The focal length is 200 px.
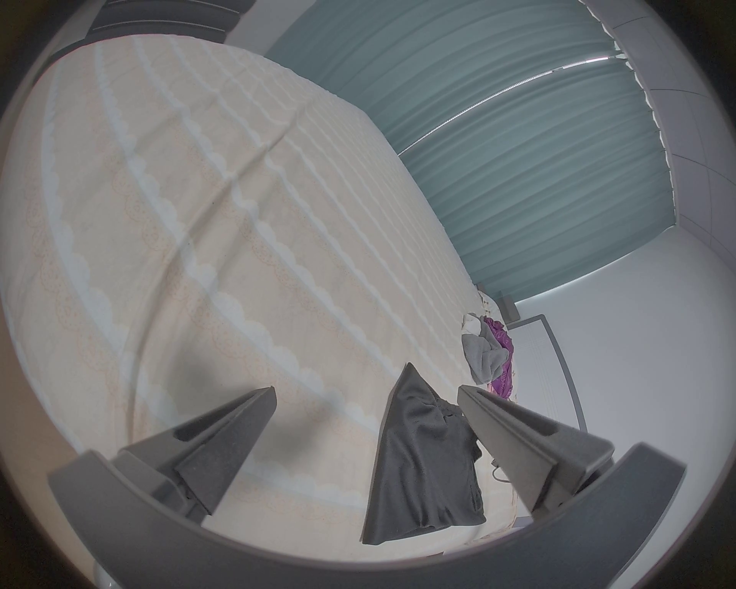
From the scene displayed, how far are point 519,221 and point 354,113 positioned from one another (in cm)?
140.7

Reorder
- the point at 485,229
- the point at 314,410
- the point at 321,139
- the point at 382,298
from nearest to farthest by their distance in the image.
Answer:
the point at 314,410
the point at 382,298
the point at 321,139
the point at 485,229

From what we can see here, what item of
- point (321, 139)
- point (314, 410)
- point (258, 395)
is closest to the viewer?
point (258, 395)

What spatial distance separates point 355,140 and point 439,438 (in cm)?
74.1

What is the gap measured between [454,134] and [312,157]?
1404 mm

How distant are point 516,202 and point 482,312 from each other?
2.987ft

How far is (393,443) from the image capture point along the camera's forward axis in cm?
17.7

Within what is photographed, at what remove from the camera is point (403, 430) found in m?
0.191

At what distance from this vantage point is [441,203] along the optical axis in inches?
55.68

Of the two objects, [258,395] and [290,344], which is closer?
[258,395]

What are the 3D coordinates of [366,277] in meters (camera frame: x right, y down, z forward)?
(-0.002, -0.025, 0.277)

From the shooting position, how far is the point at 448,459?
0.237m

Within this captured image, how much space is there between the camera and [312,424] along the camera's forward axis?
0.446 ft

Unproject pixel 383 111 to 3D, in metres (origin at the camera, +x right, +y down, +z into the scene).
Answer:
(0.116, -1.336, 1.125)

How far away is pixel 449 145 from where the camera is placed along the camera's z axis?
3.770 feet

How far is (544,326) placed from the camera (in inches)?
49.01

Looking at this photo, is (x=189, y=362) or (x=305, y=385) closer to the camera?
(x=189, y=362)

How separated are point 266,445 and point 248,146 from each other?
0.293m

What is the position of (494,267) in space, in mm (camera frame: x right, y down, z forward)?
(1126, -246, 1579)

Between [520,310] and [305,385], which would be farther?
[520,310]

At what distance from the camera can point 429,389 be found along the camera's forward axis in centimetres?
27.7

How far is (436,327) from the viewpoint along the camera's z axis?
1.383 feet

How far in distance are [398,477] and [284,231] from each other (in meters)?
0.281
